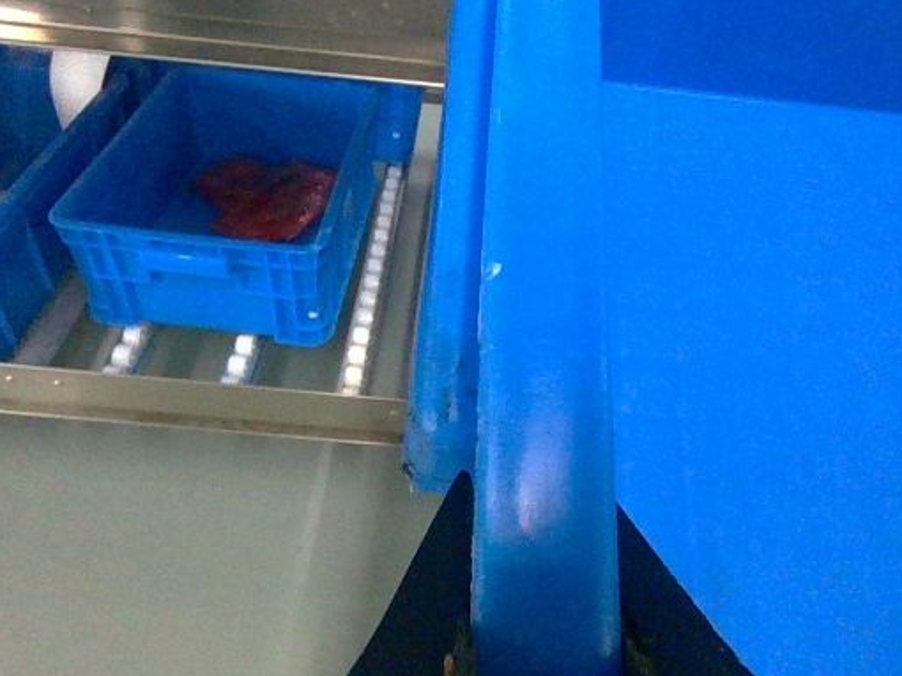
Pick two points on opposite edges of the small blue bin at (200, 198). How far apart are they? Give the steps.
Physical size ≈ 35.8 cm
Edge pixels: (75, 184), (366, 218)
Size in pixels = sqrt((366 - 75)^2 + (218 - 184)^2) = 293 px
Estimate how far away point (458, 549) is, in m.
0.08
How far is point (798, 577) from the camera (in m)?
0.23
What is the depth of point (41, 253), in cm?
86.0
